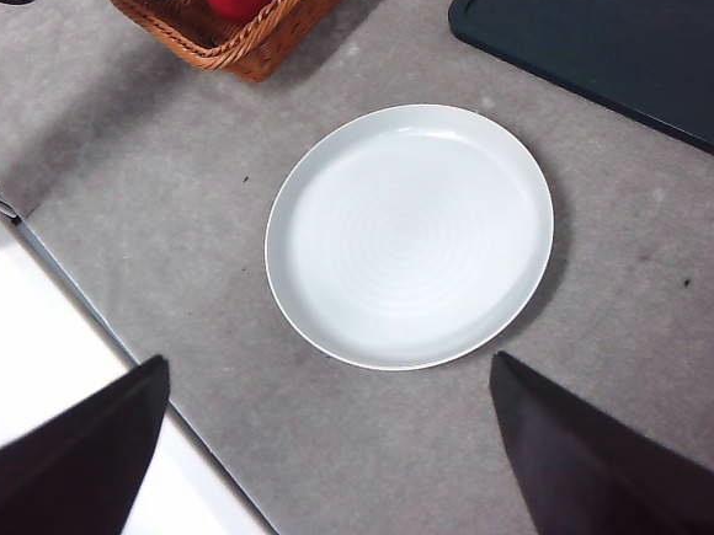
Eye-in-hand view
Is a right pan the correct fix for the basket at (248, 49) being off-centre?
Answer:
no
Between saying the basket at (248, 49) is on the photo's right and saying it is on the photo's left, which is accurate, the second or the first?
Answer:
the second
